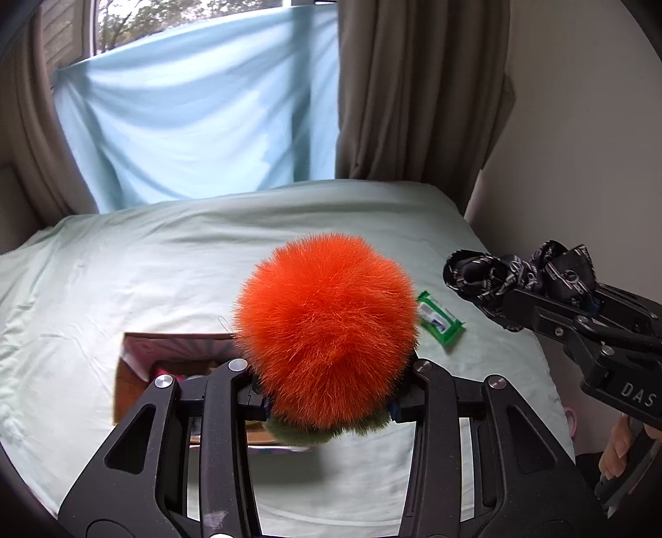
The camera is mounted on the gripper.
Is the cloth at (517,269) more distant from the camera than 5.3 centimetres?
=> Yes.
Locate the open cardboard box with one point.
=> (133,372)
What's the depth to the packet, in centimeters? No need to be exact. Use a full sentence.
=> The distance from the camera to the packet comes out to 47 centimetres.
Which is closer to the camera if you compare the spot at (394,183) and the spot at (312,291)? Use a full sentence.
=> Between the spot at (394,183) and the spot at (312,291), the lens is nearest to the spot at (312,291).
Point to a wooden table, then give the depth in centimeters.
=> I don't see any wooden table in this image.
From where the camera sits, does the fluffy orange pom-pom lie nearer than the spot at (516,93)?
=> Yes.
